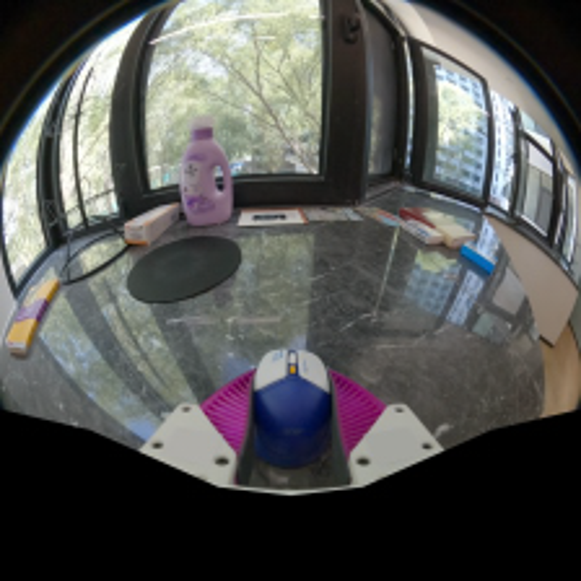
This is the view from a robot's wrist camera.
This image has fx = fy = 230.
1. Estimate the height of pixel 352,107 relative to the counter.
31.1 centimeters
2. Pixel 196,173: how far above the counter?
13.3 centimeters
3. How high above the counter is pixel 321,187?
6.0 centimeters
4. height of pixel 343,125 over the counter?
24.9 centimeters
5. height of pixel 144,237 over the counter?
2.2 centimeters
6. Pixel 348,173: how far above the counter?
10.5 centimeters
